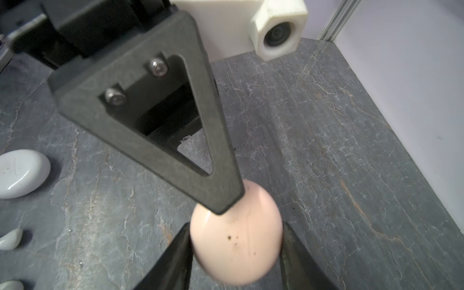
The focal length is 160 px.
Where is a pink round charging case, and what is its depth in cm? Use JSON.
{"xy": [235, 241], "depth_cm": 7.8}
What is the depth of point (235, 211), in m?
0.08
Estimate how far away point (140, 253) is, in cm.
17.2
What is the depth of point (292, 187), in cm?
24.3
